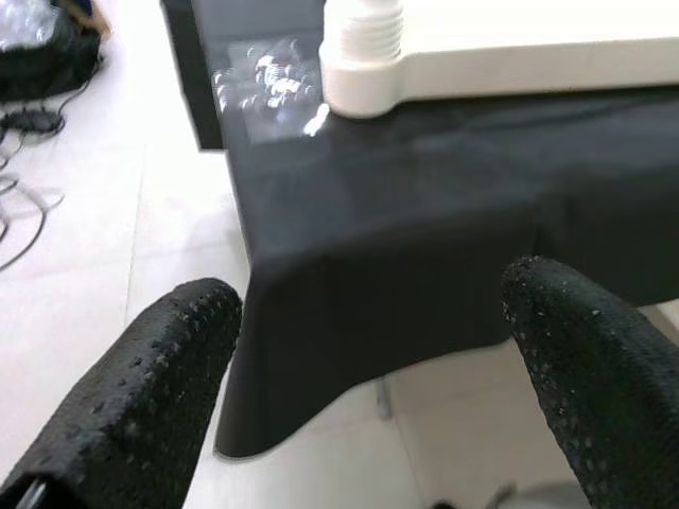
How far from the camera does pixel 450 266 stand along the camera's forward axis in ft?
0.786

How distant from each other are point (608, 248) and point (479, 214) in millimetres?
94

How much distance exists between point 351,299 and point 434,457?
2.267ft

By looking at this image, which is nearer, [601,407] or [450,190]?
[601,407]

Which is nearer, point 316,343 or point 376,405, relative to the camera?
point 316,343

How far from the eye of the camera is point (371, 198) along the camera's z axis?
23.3cm

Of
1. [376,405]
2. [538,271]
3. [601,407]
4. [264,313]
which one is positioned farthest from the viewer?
[376,405]

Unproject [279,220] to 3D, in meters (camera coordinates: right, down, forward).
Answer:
(-0.033, -0.018, 0.230)

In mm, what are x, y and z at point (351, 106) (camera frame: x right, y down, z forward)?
(6, -97, 283)

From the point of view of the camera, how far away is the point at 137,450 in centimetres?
5.9

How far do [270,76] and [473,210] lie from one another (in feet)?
0.648

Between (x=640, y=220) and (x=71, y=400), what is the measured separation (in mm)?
285

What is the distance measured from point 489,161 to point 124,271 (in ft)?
3.526

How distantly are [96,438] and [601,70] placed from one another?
0.341 metres

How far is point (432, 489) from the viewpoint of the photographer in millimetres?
776

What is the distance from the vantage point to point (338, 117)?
288 millimetres

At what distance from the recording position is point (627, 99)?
0.957 feet

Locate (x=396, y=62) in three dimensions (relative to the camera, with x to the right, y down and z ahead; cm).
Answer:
(3.4, -12.0, 26.7)

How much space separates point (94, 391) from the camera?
0.060 m

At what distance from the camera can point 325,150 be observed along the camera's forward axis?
0.264m

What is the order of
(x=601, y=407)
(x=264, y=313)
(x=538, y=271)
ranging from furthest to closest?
(x=264, y=313) > (x=538, y=271) > (x=601, y=407)

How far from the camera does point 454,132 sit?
27.0cm
